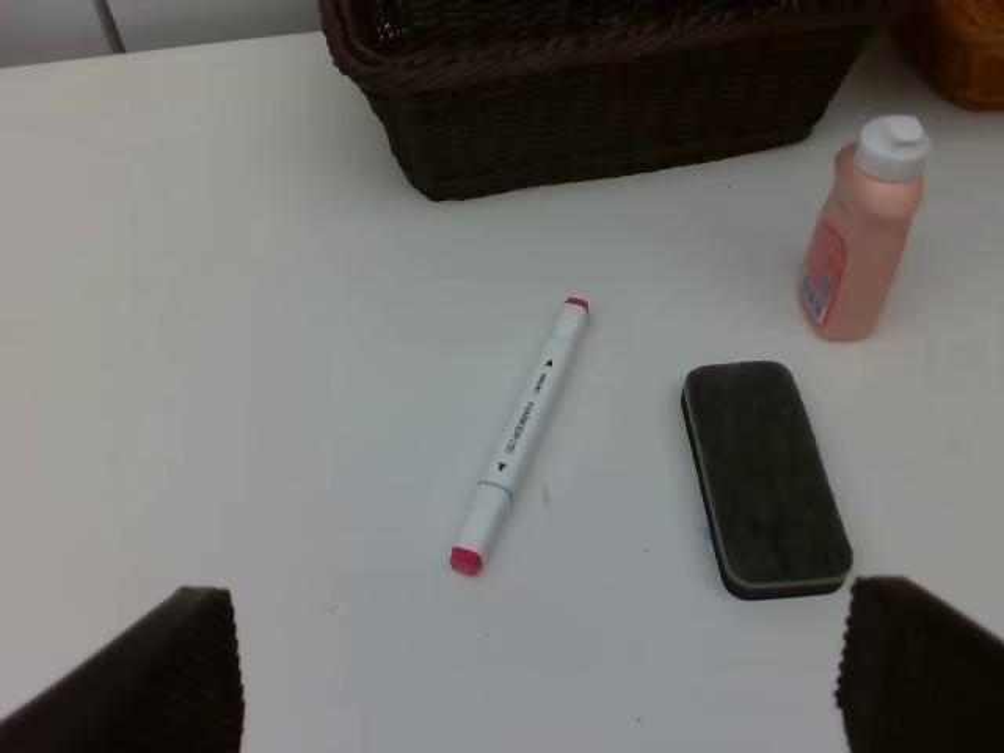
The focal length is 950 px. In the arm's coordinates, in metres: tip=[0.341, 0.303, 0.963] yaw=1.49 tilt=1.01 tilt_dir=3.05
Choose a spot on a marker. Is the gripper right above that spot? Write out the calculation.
Marker: at (526, 432)
Spot straight below the gripper: below the image
Offset right in the image: about 0.010 m
Offset up in the image: about 0.192 m
Image right, in the arm's axes = (cos(yaw), sin(yaw)) = (cos(1.49), sin(1.49)) = (0.081, 0.997)
Image up, in the arm's axes = (-sin(yaw), cos(yaw)) = (-0.997, 0.081)
Move = offset right * image right + offset up * image up = 0.010 * (0.081, 0.997) + 0.192 * (-0.997, 0.081) = (-0.191, 0.026) m
Target = tip + move = (0.341, 0.303) + (-0.191, 0.026) = (0.150, 0.329) m
Distance to move = sqrt((-0.191)^2 + 0.026^2) = 0.193 m
Lined up (within 0.02 m)? 0.193 >= 0.02, so no
